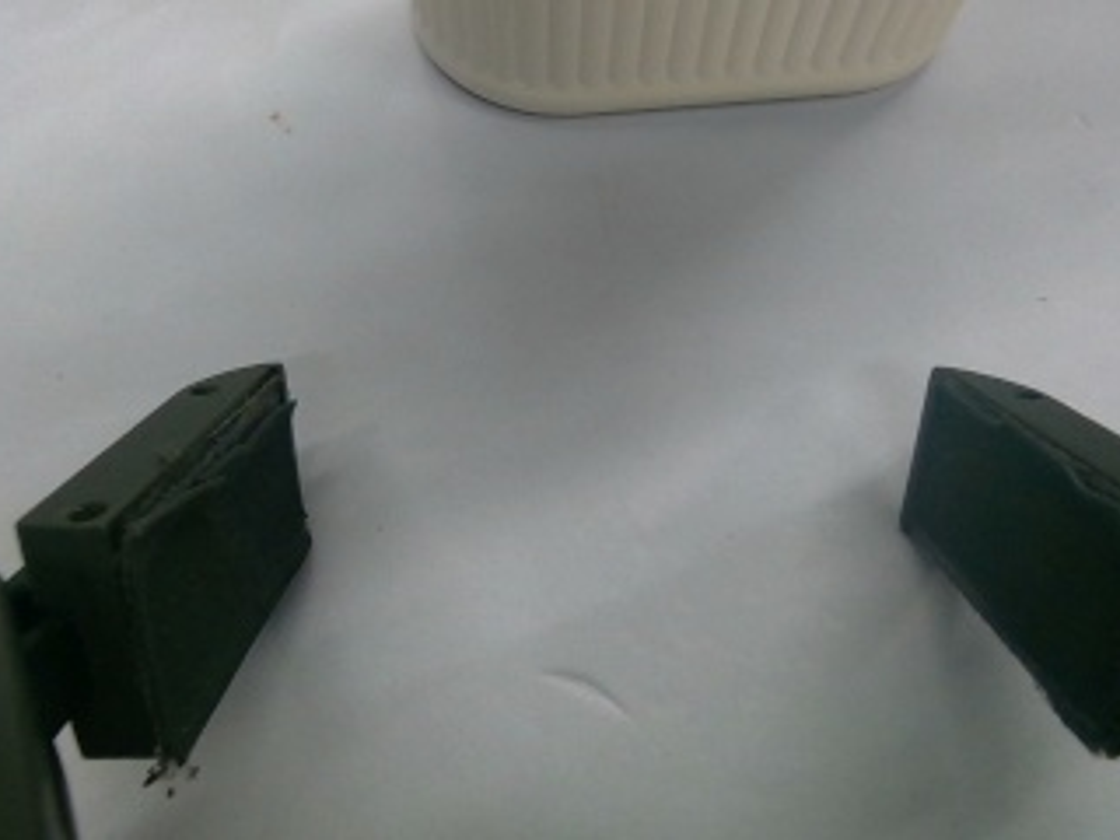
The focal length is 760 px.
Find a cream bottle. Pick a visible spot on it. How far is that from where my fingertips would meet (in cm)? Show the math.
Where the fingertips would meet: at (624, 434), depth ≈ 11.2 cm
Cream bottle: at (691, 43), depth ≈ 12.0 cm
Ahead = object depth − fingertip depth = 12.0 − 11.2 = 0.8 cm
Right of the fingertips ≈ 1.1 cm
Down from the fingertips ≈ -6.2 cm
Distance = √(ahead² + right² + down²) = √(0.8² + 1.1² + (-6.2)²) = 6.3 cm
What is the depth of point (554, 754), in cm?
9.0
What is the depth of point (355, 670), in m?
0.09
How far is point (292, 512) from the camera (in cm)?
9.1
